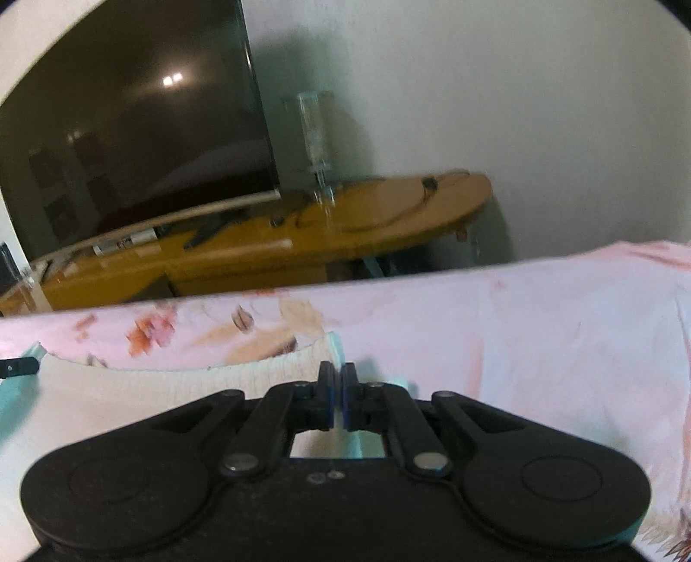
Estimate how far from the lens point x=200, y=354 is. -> about 23.3 cm
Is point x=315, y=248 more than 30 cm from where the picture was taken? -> yes
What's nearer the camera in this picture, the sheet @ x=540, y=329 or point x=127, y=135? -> the sheet @ x=540, y=329
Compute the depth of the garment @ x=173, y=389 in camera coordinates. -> about 18.0 cm
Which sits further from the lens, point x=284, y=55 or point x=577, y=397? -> point x=284, y=55
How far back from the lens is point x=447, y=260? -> about 84.6 cm
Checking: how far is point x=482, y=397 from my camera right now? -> about 16.2 cm
